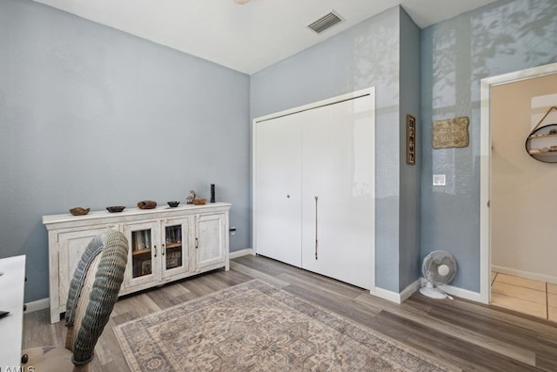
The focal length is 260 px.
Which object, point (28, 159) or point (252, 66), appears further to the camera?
point (252, 66)

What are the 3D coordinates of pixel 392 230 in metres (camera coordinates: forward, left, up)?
(2.51, -1.09, -0.42)

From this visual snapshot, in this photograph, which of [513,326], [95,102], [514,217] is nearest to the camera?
[513,326]

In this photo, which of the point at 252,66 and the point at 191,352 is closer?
the point at 191,352

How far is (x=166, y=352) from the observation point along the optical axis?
1.74 metres

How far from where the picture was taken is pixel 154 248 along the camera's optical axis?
2642 mm

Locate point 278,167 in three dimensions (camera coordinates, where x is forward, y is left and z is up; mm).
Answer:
(3607, -1, 267)

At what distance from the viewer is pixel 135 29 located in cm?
271

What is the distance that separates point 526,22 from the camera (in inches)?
87.9

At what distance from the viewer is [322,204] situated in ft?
10.2

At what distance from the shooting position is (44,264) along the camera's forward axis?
7.60 ft

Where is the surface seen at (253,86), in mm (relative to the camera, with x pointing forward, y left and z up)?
(3943, 392, 1547)

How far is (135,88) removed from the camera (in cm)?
282

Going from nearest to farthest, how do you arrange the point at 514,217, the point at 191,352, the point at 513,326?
the point at 191,352 < the point at 513,326 < the point at 514,217

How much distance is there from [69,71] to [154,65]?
2.79 ft

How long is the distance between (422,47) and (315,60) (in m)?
1.15

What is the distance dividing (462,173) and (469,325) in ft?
4.40

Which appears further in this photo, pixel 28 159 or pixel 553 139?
pixel 553 139

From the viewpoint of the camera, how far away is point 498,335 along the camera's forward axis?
6.58 ft

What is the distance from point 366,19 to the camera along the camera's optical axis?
2.63 m

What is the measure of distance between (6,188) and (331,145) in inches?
122

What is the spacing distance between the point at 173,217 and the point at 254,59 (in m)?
2.33

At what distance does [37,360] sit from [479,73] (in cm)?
366
